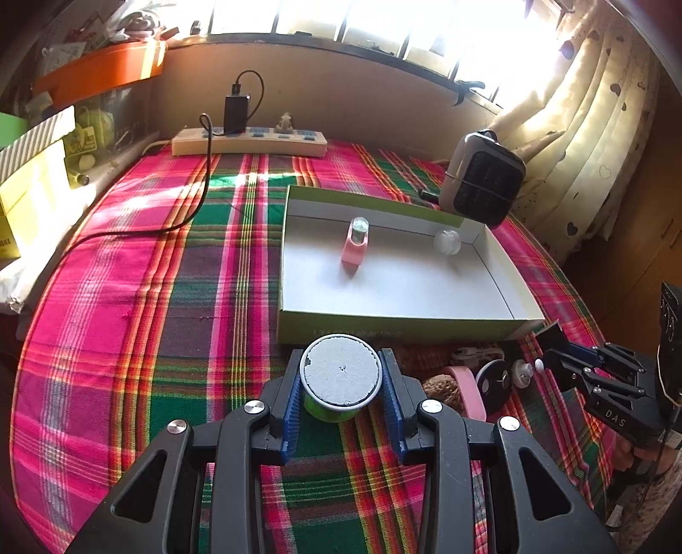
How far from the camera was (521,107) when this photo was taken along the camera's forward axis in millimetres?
404

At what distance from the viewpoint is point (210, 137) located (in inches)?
7.01

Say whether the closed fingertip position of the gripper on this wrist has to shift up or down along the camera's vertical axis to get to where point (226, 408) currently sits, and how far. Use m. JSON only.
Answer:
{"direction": "down", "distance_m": 0.032}

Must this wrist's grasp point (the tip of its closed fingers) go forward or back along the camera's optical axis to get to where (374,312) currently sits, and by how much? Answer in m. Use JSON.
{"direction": "forward", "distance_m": 0.068}

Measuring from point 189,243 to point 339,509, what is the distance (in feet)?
0.746

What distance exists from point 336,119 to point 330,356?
54.9 cm

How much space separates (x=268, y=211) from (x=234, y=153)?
186mm

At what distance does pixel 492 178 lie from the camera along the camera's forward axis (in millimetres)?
295

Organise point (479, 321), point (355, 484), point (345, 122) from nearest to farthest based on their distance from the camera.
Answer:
1. point (355, 484)
2. point (479, 321)
3. point (345, 122)

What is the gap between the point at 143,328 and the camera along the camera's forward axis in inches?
5.57

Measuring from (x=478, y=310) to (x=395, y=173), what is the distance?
0.298m

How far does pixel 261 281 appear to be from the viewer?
0.638 ft

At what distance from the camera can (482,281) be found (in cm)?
26.5

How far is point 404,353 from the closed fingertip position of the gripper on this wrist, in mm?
68

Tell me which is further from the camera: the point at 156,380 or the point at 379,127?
the point at 379,127

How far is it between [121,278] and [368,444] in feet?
0.726

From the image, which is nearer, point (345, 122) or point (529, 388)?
point (529, 388)

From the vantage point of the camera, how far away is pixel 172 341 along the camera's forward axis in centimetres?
14.4

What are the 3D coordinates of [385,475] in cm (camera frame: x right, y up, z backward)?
(2.5, -10.7, -12.2)

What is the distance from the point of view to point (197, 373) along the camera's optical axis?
0.447ft

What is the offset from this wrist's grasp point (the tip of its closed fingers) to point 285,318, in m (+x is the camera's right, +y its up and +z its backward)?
(-0.031, 0.019, -0.012)

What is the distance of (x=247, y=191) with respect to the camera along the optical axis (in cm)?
27.3

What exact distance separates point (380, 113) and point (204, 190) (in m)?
0.471

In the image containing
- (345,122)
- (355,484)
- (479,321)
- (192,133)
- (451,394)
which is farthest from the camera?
(345,122)

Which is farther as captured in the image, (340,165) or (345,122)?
(345,122)

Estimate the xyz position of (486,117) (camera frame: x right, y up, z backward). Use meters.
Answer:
(0.373, 0.444, -0.495)

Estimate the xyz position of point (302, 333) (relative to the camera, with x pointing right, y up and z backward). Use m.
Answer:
(-0.023, -0.026, -0.155)
